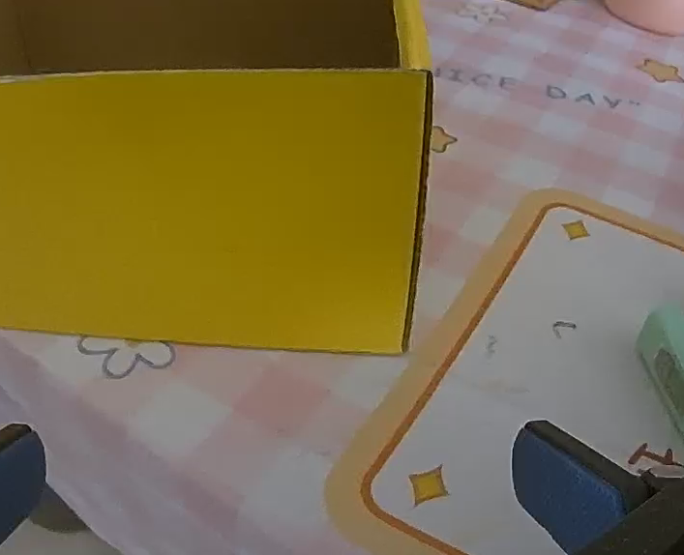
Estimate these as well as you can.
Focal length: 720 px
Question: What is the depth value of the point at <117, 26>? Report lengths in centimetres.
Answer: 40.1

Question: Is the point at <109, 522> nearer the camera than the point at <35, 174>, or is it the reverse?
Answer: point at <35, 174>

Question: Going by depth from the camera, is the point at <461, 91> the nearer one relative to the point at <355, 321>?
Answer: no

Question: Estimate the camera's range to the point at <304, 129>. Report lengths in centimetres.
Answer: 20.5

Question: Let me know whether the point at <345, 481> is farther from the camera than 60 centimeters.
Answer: no

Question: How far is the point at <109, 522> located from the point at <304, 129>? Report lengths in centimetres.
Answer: 25.2

